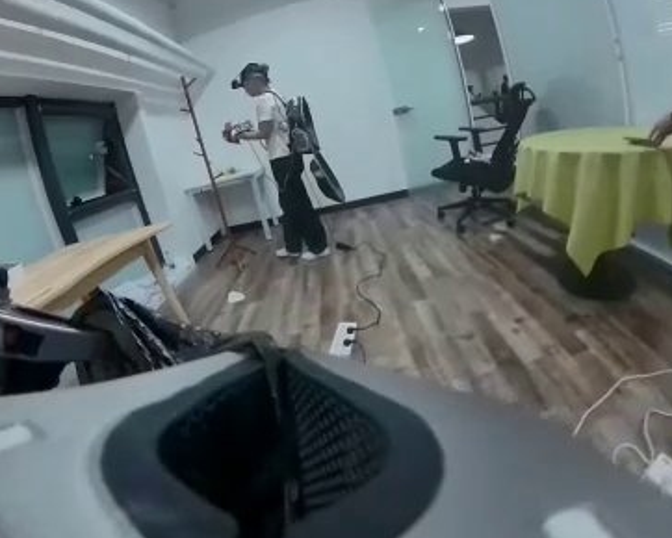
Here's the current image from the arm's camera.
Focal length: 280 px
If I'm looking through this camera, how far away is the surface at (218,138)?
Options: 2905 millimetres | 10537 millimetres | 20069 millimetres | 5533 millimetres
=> 2905 millimetres
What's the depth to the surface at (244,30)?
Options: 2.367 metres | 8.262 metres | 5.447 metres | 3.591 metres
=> 2.367 metres
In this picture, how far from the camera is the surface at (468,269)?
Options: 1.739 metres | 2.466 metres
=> 1.739 metres
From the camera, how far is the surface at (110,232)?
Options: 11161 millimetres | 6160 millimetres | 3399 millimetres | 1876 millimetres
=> 1876 millimetres
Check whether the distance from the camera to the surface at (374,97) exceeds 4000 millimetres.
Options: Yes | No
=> No
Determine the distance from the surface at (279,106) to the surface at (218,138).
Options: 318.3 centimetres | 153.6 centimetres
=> 153.6 centimetres
